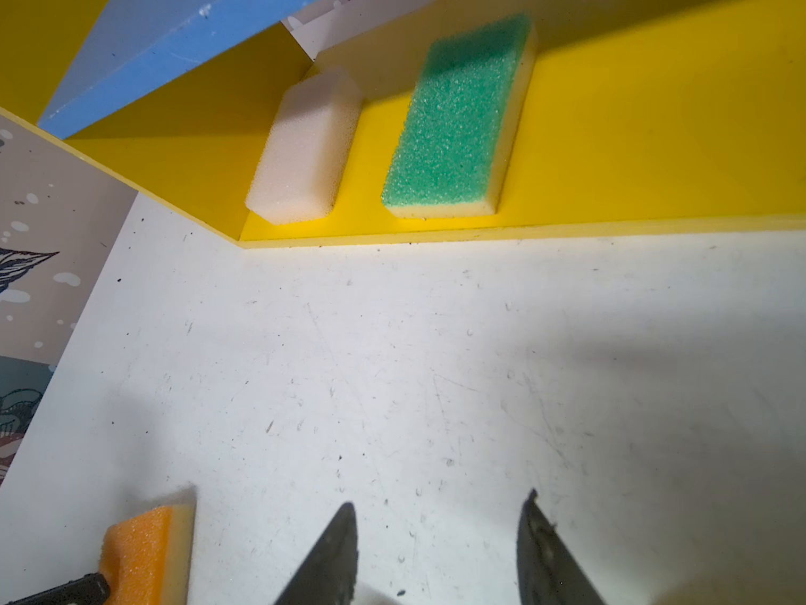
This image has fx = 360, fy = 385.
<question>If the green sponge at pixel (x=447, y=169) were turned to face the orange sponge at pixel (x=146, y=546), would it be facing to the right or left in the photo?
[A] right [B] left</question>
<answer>B</answer>
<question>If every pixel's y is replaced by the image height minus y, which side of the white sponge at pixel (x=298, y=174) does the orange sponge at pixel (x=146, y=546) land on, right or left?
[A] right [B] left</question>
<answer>B</answer>
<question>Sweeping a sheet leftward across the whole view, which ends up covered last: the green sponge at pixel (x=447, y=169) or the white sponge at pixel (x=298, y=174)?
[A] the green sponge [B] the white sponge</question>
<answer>B</answer>
